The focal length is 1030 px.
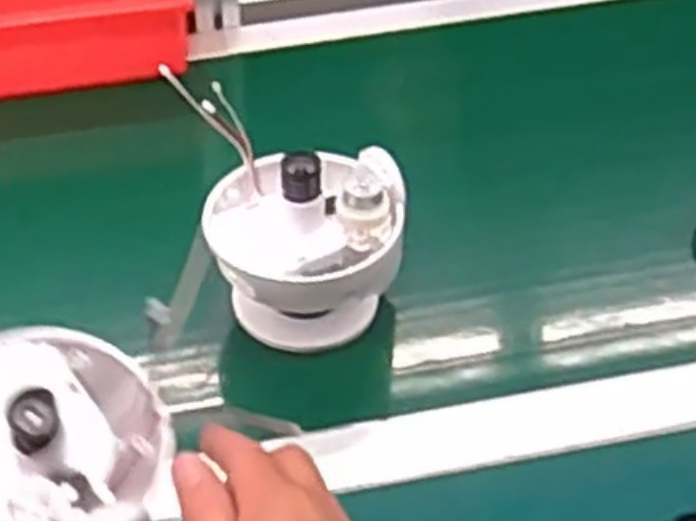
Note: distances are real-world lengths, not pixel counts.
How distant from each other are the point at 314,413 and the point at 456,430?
0.114 m

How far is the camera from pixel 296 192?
59.6 centimetres

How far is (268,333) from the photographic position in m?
0.643

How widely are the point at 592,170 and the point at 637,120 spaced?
0.171ft

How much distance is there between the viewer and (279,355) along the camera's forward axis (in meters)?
0.681

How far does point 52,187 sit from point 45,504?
0.507 metres

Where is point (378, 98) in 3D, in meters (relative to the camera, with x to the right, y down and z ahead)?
(0.026, -0.142, 0.909)

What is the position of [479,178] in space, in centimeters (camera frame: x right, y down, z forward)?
(10.8, -6.9, 88.0)

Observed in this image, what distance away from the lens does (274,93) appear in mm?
915

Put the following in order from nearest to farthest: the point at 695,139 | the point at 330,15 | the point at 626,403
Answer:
the point at 626,403, the point at 695,139, the point at 330,15

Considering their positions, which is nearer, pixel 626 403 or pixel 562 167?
pixel 626 403

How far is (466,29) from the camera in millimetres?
915

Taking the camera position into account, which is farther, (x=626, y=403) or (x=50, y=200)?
(x=50, y=200)

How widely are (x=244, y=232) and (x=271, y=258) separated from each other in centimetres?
2.7

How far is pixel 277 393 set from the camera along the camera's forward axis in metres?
0.684

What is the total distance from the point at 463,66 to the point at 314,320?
1.144 feet

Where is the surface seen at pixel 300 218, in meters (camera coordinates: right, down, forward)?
(-0.029, -0.025, 0.613)

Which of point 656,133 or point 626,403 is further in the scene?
point 656,133

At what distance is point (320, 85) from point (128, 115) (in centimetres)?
17.3

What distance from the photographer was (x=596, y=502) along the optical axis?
1.883 feet

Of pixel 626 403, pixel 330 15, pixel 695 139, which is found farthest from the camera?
pixel 330 15

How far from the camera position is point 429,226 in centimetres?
88.2

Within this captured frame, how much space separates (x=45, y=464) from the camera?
449mm
